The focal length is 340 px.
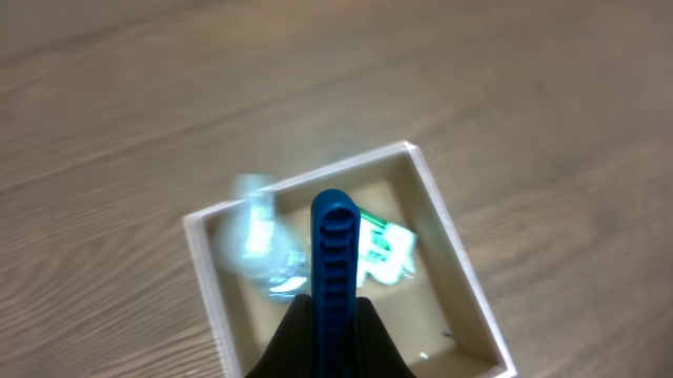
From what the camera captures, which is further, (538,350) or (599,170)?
(599,170)

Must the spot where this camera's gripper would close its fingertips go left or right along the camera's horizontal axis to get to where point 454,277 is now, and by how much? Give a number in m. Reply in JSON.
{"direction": "right", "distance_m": 0.098}

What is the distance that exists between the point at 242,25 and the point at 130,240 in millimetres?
285

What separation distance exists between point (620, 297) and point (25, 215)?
0.626 meters

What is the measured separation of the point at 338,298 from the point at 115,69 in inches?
17.91

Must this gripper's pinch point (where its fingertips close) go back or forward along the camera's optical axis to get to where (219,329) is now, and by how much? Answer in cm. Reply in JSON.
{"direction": "forward", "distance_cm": 14.3}

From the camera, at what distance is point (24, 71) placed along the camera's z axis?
40.1cm

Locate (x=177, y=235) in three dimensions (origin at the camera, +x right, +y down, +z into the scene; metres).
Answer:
(-0.167, 0.048, 0.355)

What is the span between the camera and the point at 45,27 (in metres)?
0.416

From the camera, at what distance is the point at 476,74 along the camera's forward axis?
0.413 metres

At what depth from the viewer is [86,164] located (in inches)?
14.68

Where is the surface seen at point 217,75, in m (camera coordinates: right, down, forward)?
(-0.144, -0.137, 0.405)

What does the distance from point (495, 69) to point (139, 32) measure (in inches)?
17.39

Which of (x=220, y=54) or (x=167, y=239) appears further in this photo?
(x=220, y=54)

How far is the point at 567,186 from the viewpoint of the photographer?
0.378 m

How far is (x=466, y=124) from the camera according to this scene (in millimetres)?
395

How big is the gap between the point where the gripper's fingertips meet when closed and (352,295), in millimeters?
21

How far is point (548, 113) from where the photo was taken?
401 millimetres

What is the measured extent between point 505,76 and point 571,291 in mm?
255

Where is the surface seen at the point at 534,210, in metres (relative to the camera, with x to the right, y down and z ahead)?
(0.215, 0.022, 0.370)

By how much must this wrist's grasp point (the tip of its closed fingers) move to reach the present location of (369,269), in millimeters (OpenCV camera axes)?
(31, 41, 229)

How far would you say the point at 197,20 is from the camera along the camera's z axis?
16.73 inches

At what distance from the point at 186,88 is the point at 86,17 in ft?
0.549

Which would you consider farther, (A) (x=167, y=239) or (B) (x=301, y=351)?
(A) (x=167, y=239)

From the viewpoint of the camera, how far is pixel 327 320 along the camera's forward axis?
77 mm

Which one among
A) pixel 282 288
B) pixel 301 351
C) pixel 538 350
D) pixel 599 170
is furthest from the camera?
pixel 599 170

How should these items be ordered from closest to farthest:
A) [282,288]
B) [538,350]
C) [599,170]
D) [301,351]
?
1. [301,351]
2. [282,288]
3. [538,350]
4. [599,170]
